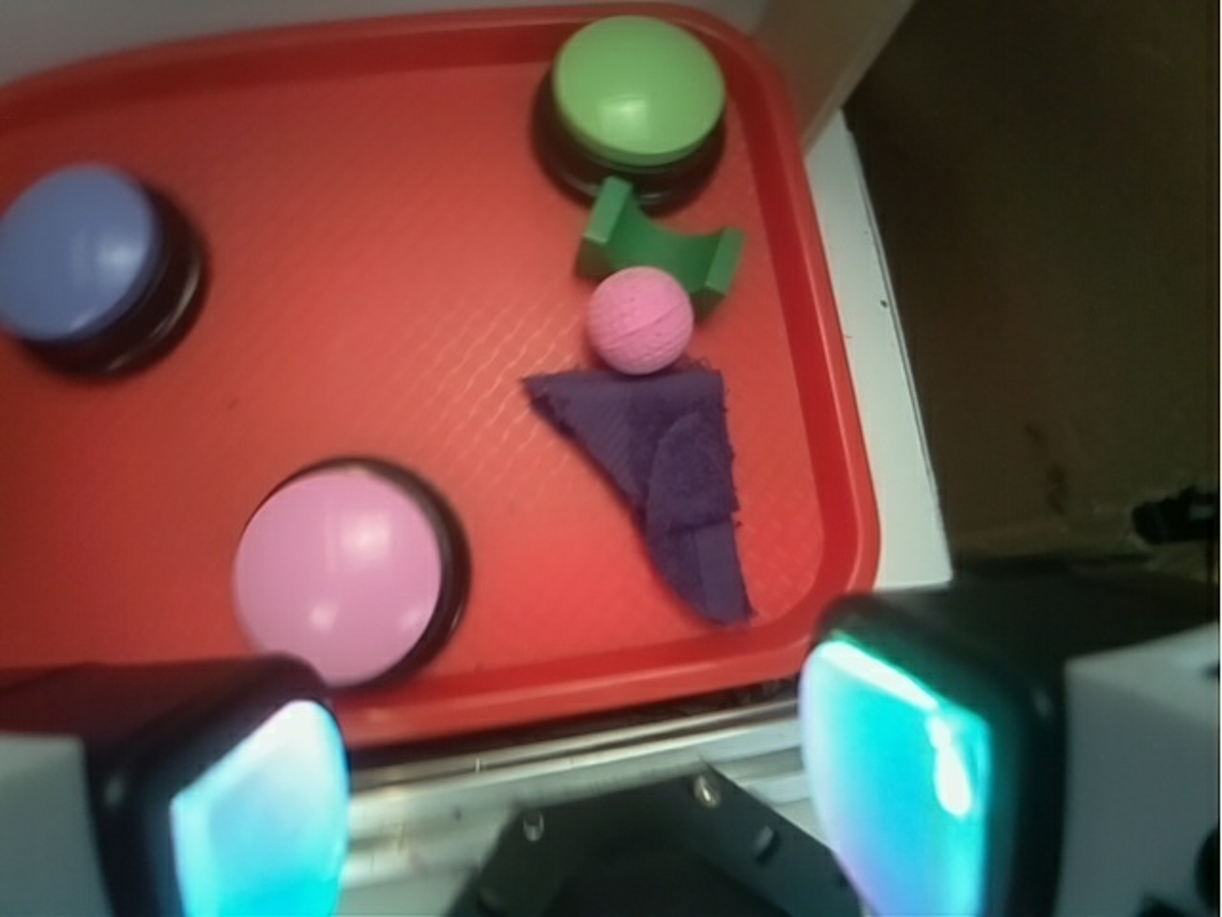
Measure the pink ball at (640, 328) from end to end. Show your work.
Real size ≈ 4.0 cm
Edge pixels: (640, 268), (640, 373)
Apparent size = 373 - 268 = 105 px
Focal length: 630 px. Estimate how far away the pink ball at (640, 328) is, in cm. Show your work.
Distance from the camera = focal length * real size / apparent size = 630 * 4.0 / 105 = 24.0 cm
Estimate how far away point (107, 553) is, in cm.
23.8
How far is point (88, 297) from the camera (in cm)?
22.9
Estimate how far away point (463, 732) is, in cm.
23.3
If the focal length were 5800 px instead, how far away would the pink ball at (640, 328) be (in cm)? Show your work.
Distance from the camera = focal length * real size / apparent size = 5800 * 4.0 / 105 = 221.0 cm
